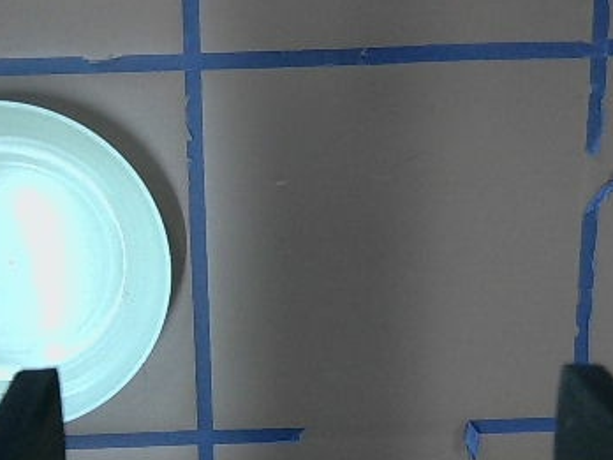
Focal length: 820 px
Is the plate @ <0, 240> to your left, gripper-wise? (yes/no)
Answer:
Yes.
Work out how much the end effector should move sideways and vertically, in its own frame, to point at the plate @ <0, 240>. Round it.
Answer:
Move the gripper 17 centimeters left and 6 centimeters down.
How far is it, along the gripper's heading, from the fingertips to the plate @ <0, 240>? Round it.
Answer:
33 centimeters or so.
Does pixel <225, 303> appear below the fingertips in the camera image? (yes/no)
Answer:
No.
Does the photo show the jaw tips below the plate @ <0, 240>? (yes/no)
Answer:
Yes.
